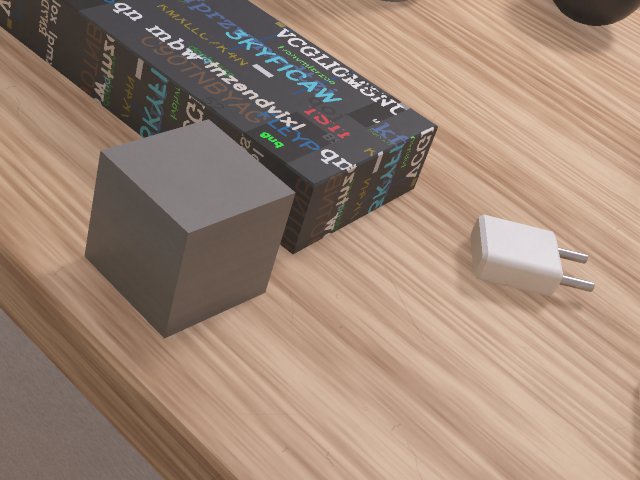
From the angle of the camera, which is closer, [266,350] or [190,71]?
[266,350]

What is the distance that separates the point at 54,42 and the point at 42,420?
983mm

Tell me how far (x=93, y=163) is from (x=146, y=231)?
0.091 m

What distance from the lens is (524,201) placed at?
1.606 feet

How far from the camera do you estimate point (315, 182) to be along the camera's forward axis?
393 millimetres

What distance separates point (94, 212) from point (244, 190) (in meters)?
0.056

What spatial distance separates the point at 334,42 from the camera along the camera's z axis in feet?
1.853

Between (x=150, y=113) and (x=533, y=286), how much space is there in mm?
178

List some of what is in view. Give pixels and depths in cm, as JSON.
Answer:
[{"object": "cube", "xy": [185, 224], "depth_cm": 33.4}]

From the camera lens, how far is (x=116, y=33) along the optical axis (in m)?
0.441

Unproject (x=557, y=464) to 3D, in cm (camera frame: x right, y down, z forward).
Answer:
(8.4, 7.9, 36.2)

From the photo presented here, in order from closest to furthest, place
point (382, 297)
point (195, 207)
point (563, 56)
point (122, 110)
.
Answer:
1. point (195, 207)
2. point (382, 297)
3. point (122, 110)
4. point (563, 56)

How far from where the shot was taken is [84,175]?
0.419 m

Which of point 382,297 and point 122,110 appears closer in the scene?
point 382,297

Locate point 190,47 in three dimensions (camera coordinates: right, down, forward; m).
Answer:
(-0.056, -0.084, 0.448)

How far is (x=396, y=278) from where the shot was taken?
1.377 feet

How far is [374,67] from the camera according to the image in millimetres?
554

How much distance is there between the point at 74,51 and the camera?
45.8 centimetres
